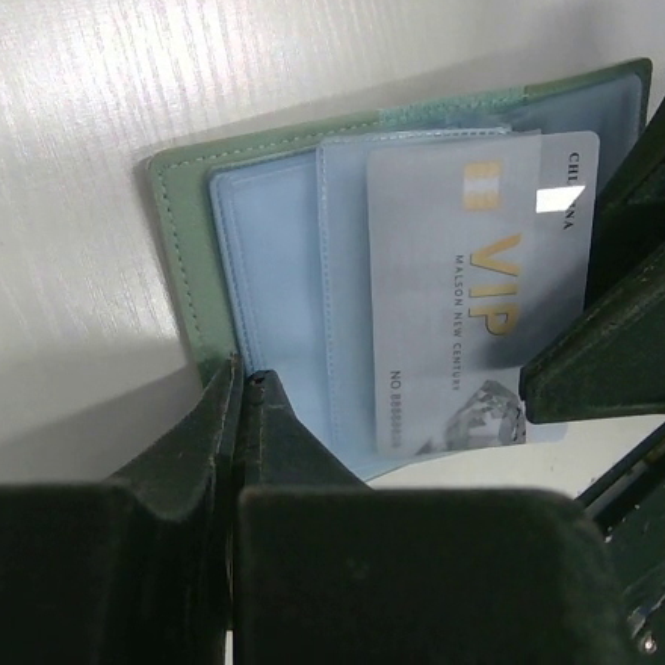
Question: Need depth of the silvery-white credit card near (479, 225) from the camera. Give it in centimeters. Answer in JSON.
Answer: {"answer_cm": 14.4}

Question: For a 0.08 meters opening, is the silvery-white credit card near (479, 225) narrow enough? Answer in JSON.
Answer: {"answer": true}

